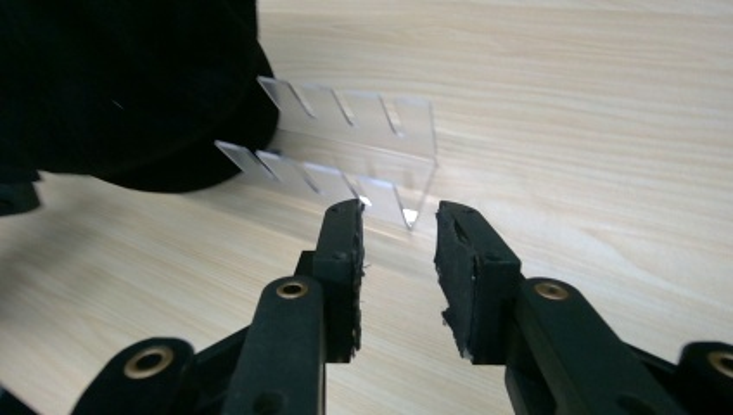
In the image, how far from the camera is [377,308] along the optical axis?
0.846ft

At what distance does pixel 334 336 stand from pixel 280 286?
1.8cm

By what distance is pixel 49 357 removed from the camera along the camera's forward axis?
302mm

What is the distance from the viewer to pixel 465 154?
301 mm

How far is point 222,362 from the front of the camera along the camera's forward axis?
0.210 ft

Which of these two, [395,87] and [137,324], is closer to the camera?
[137,324]

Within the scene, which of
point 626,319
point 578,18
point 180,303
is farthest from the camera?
point 578,18

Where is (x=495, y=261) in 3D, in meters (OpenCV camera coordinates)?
(0.026, 0.011, 0.074)

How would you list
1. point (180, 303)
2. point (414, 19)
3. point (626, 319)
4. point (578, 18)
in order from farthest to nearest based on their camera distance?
1. point (414, 19)
2. point (578, 18)
3. point (180, 303)
4. point (626, 319)

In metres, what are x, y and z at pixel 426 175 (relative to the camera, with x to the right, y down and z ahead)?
(0.049, -0.026, 0.300)

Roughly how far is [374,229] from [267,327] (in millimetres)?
225

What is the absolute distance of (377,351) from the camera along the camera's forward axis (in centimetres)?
24.5

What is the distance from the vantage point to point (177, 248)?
12.69 inches

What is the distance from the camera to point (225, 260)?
30.5 centimetres

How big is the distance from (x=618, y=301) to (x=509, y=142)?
0.445 ft

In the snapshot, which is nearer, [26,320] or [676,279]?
[676,279]

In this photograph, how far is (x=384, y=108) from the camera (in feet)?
0.911

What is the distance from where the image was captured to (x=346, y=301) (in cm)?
7.8

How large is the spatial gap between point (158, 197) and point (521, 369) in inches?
14.36

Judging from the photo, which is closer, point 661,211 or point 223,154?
point 661,211

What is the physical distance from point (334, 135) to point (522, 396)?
0.947ft

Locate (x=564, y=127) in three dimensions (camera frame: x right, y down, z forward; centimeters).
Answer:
(15.6, -6.4, 29.2)

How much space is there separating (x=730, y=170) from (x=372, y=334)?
0.863 feet
